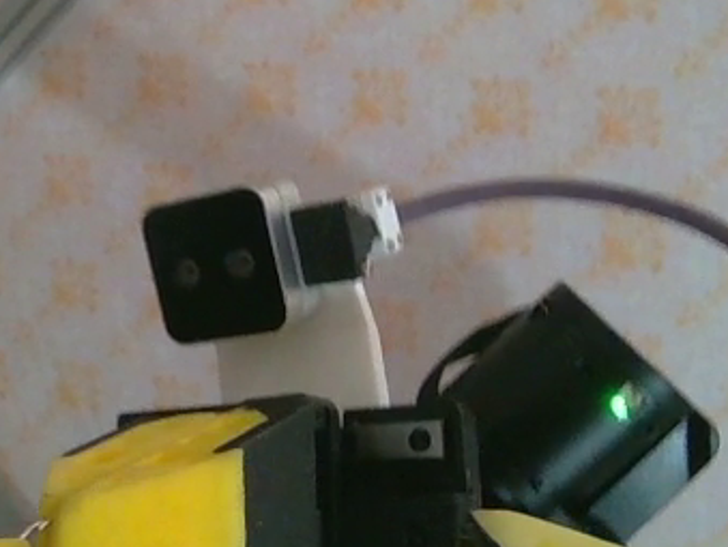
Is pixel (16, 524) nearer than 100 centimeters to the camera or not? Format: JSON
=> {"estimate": true}
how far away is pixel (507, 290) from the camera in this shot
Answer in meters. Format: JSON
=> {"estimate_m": 0.698}
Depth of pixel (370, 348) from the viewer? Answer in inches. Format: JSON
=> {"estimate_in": 9.5}
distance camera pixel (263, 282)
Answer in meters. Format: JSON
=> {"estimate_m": 0.230}
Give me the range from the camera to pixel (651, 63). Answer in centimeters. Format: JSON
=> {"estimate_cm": 66.9}
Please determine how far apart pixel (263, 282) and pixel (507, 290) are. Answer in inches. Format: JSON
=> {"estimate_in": 19.2}
